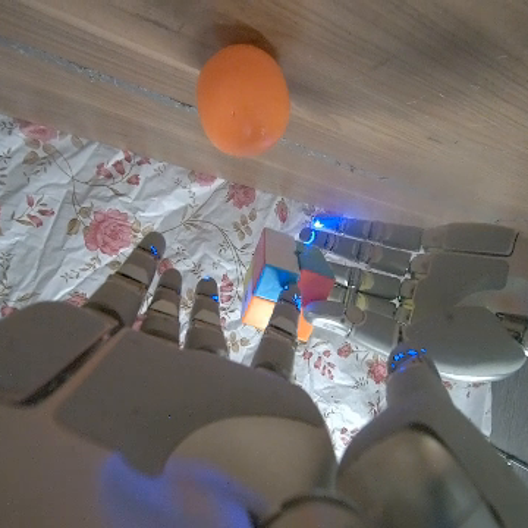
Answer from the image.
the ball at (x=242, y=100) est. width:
7.0 cm
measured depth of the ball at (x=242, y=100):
23.6 cm
